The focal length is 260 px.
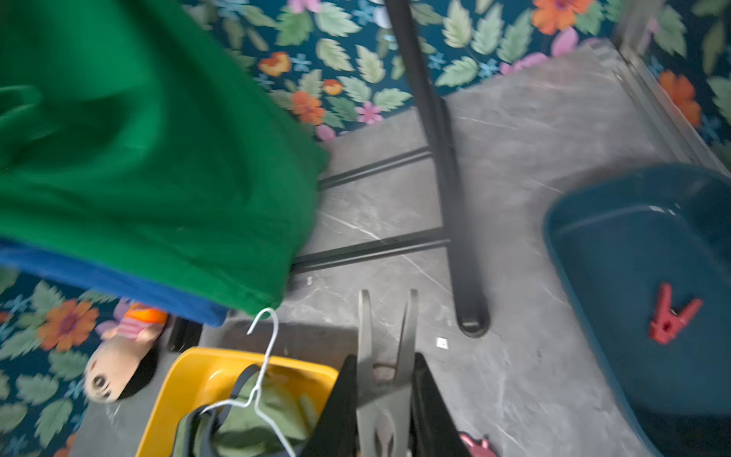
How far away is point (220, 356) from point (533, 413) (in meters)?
0.422

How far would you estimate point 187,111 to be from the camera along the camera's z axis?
0.280 meters

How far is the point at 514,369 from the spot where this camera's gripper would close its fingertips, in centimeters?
27.1

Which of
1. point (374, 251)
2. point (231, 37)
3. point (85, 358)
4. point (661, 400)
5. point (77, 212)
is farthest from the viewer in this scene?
point (85, 358)

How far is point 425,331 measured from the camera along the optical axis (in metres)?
0.347

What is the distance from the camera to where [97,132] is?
0.739 feet

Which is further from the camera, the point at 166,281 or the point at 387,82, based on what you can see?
the point at 387,82

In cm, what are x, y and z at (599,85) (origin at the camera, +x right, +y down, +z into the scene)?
(34.1, -19.7, 39.3)

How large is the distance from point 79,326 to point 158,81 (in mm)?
731

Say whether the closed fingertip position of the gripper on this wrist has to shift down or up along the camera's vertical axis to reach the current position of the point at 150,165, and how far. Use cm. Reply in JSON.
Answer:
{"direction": "up", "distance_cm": 10.1}

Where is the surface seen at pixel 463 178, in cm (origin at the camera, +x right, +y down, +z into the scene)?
(14.1, -6.8, 42.0)

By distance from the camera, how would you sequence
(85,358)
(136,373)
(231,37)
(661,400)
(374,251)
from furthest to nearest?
(85,358), (136,373), (231,37), (374,251), (661,400)

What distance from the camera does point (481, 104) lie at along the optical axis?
0.469 metres

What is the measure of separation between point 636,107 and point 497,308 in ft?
1.086

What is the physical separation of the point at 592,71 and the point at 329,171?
49.0 centimetres

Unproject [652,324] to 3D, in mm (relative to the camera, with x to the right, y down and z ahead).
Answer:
(275, 96, 256)

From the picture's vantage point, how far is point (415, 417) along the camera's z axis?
68mm

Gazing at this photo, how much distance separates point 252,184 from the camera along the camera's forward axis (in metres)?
0.370

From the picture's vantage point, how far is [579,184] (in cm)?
34.6

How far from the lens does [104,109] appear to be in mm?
235

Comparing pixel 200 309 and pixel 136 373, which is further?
pixel 136 373

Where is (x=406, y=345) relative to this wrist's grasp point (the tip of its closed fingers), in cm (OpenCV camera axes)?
(1.0, -0.8, 0.1)

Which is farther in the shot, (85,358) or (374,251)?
(85,358)

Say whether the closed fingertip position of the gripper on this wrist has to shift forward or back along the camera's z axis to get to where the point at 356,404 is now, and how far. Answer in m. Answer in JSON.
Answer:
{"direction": "back", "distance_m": 0.022}

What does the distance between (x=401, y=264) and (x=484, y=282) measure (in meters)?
0.120

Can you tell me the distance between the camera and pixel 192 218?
29.4 centimetres

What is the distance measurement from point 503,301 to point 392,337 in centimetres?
15.4
